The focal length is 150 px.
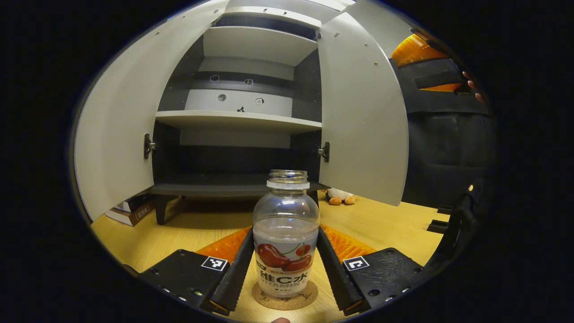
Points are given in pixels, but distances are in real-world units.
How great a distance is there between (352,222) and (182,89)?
0.79 metres

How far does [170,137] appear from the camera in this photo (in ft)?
1.15

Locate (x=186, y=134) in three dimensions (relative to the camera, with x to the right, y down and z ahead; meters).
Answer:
(-0.399, -0.130, 0.446)

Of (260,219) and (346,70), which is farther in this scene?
(346,70)

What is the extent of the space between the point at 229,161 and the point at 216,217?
256 mm

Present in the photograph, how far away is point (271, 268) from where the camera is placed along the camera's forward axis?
0.09m

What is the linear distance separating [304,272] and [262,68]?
2.566 ft

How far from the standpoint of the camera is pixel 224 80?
0.48 m

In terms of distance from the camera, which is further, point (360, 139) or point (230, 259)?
point (360, 139)

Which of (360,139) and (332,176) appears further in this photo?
(332,176)

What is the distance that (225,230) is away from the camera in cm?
32.0

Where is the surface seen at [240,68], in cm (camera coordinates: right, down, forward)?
(-22.9, -49.9, 49.5)

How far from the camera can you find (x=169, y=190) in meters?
0.23

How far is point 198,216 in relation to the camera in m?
0.36

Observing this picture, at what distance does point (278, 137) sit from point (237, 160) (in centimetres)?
19.9

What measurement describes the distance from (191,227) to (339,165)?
44.3 centimetres

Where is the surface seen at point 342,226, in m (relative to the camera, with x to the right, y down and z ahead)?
(0.159, 0.213, 0.382)

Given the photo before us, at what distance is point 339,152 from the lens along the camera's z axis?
1.153 feet

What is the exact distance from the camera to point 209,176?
0.42 metres

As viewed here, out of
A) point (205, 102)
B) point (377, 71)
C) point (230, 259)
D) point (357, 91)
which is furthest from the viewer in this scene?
point (205, 102)

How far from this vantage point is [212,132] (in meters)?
0.49

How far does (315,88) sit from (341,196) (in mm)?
486

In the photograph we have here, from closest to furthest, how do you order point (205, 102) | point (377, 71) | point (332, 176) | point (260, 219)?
point (260, 219) < point (377, 71) < point (332, 176) < point (205, 102)
